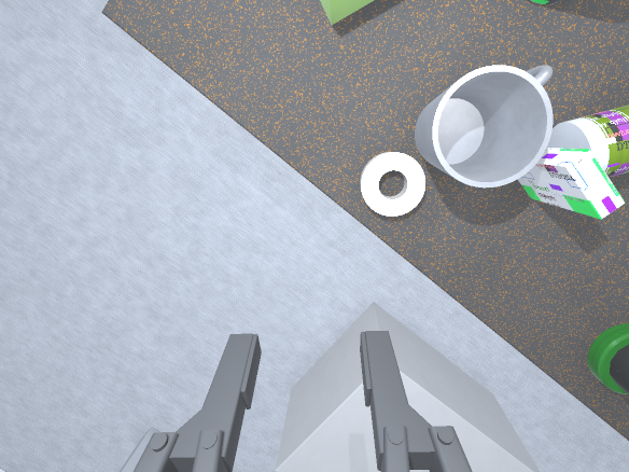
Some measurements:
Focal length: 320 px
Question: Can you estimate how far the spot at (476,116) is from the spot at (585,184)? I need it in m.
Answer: 0.129

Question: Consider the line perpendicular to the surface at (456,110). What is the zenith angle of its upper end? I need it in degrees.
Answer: 0

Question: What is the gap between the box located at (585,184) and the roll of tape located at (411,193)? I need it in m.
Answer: 0.093

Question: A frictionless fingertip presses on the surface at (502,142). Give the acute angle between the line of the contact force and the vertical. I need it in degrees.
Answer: 85

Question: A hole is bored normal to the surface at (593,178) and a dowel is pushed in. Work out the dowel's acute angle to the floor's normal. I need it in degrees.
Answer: 0

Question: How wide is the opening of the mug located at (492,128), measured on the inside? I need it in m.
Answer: 0.087

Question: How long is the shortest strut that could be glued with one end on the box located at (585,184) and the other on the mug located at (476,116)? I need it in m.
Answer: 0.020

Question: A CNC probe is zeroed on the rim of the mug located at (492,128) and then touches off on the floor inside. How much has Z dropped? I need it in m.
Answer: 0.098

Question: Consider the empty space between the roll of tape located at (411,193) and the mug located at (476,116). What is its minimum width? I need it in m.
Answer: 0.009

